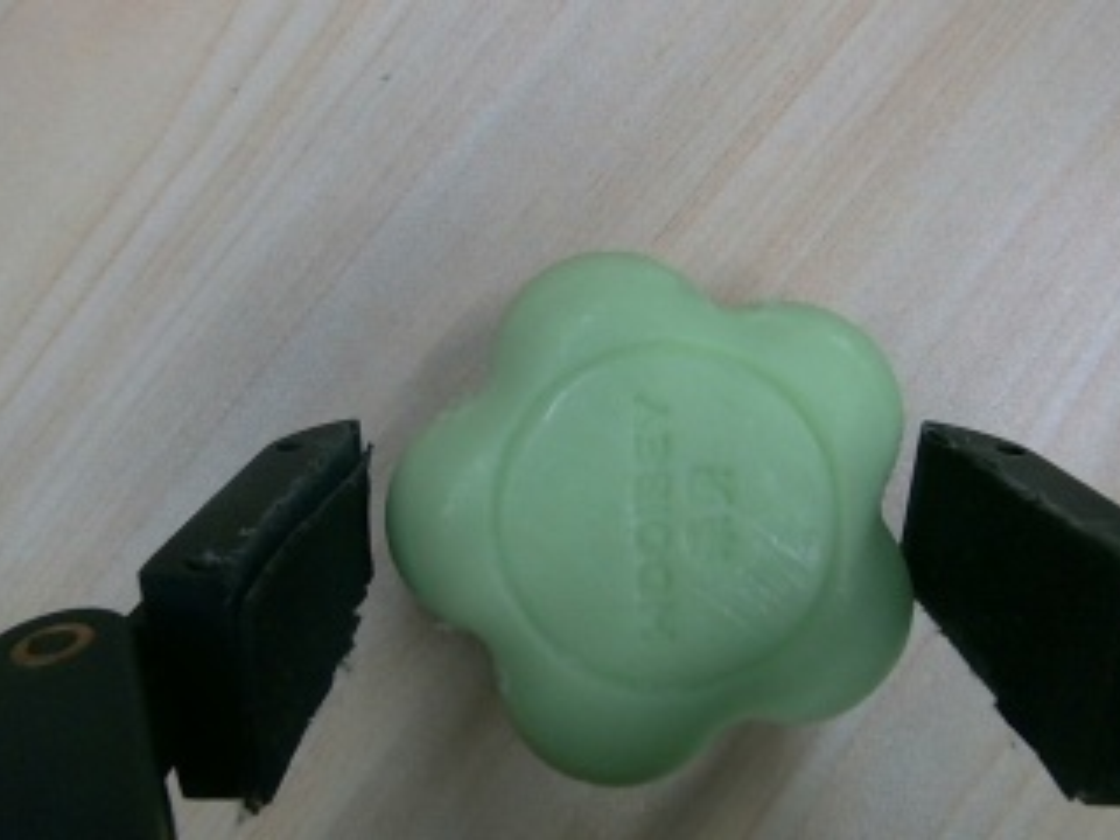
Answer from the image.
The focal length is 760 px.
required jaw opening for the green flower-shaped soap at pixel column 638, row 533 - 6cm
